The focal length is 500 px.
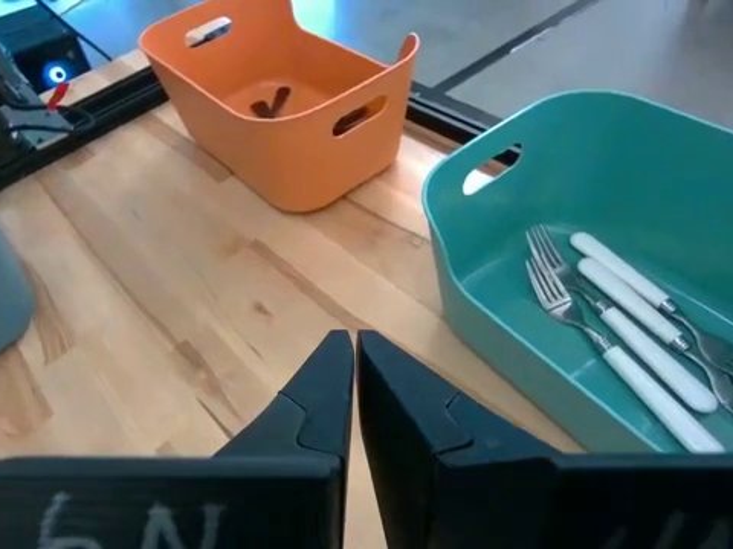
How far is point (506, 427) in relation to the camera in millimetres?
68

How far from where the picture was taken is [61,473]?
1.28 inches

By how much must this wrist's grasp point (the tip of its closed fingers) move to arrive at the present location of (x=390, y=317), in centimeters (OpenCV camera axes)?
(1.8, 1.6, 28.6)

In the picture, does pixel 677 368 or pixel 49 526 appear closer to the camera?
pixel 49 526

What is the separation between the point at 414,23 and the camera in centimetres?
260.9

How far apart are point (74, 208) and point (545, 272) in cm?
47.2

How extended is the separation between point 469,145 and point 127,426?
0.309 meters

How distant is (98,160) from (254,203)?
225 mm

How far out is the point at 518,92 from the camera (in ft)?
6.953

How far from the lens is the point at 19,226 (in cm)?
49.4

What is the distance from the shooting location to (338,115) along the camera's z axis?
0.398 metres

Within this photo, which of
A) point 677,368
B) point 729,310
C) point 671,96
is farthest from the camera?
point 671,96

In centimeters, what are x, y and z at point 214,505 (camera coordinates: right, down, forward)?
(-1.1, 1.6, 3.4)

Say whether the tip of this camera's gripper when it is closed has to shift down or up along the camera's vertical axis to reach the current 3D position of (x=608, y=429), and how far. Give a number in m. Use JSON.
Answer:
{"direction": "down", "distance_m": 0.064}

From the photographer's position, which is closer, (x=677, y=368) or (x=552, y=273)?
(x=677, y=368)

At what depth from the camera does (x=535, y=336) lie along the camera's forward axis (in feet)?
1.232

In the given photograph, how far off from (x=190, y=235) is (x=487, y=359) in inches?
11.58

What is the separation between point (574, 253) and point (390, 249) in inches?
5.85

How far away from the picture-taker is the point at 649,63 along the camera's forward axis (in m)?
2.190

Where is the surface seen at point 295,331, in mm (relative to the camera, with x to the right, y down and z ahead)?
(-57, 45, 391)

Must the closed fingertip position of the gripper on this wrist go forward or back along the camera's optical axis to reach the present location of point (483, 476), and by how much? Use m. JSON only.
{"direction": "back", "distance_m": 0.058}

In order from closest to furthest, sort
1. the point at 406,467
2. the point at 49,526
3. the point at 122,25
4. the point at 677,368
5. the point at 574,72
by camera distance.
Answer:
the point at 49,526 < the point at 406,467 < the point at 677,368 < the point at 574,72 < the point at 122,25

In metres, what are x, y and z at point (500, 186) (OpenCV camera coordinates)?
(0.097, -0.065, 0.378)

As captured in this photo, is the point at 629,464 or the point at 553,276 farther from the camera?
the point at 553,276

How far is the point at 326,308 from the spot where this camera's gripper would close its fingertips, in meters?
0.297

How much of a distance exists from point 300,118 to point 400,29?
2499 millimetres

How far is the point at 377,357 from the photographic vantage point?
0.090 m
